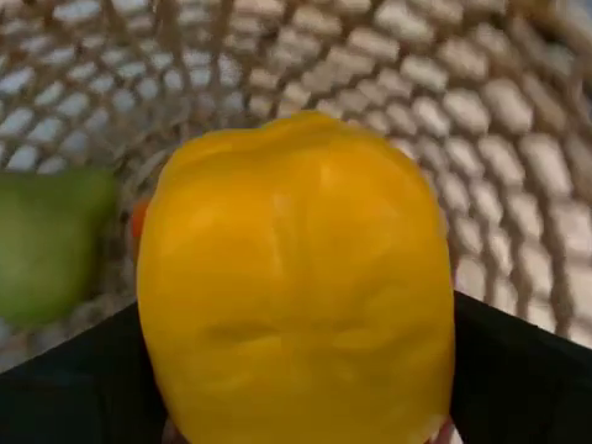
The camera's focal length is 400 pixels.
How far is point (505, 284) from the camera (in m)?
0.19
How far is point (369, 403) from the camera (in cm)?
7.4
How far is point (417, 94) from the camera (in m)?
0.19
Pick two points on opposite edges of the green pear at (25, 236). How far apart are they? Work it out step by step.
Actual size: about 7.6 cm
Edge pixels: (21, 173), (31, 328)
Apparent size = sqrt((31 - 21)^2 + (328 - 173)^2) = 155 px
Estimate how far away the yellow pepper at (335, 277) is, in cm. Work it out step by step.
Actual size: about 5.9 cm
Edge pixels: (137, 277), (450, 277)
Apparent size = 450 - 137 = 313 px
Distance from the camera = focal length * actual size / apparent size = 400 * 5.9 / 313 = 7.5 cm
